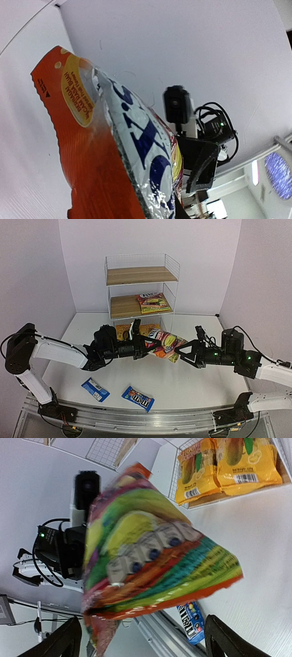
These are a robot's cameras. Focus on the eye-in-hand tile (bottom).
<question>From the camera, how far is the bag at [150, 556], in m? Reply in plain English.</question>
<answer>Seen from the camera, the bag at [150, 556] lies at a depth of 0.057 m.</answer>
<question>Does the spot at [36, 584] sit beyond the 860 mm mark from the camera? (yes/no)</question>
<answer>no</answer>
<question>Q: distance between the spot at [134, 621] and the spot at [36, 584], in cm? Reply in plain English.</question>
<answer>Measured in 3D, the distance from the spot at [134, 621] to the spot at [36, 584] is 36.3 cm.</answer>
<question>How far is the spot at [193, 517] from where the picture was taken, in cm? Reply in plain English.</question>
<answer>The distance from the camera to the spot at [193, 517] is 42.1 cm.</answer>
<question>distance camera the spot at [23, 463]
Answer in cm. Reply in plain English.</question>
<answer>The distance from the camera to the spot at [23, 463] is 51.4 cm.</answer>
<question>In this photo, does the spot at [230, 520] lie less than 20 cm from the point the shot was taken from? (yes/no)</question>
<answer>no</answer>
